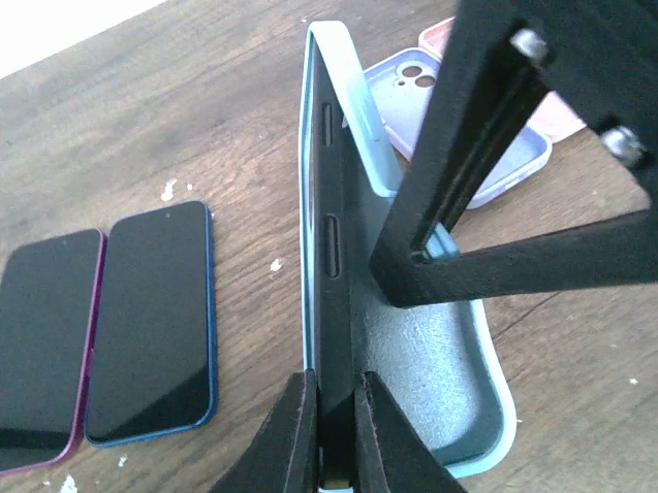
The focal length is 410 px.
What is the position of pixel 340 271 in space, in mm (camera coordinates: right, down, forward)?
(3, 6, 95)

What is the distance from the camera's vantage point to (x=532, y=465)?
0.178 metres

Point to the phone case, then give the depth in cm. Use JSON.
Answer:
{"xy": [438, 360], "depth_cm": 10.5}

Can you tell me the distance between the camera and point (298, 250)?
25.8 centimetres

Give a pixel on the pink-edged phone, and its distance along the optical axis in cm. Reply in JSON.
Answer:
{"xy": [39, 340], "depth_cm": 24.2}

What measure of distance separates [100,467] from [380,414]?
0.674ft

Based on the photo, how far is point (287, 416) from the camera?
69 millimetres

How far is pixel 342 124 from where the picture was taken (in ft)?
0.384

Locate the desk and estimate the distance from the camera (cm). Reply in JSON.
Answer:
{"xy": [205, 101], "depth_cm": 35.4}

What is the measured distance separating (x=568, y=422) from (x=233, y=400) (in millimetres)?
165

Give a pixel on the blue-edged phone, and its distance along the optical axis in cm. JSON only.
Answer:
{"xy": [153, 319], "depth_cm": 23.8}

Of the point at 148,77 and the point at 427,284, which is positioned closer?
the point at 427,284

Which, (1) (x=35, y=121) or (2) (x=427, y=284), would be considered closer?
(2) (x=427, y=284)

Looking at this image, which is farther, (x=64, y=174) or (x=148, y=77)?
(x=148, y=77)

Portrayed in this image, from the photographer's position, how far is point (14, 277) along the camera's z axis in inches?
10.63

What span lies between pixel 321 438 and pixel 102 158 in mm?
336

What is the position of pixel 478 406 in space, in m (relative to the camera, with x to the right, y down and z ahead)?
(0.037, 0.040, 0.099)

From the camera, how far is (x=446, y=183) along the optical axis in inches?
3.49

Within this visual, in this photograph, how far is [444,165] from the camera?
0.275 feet

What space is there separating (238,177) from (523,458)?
0.245m

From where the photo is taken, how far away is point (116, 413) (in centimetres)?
21.3
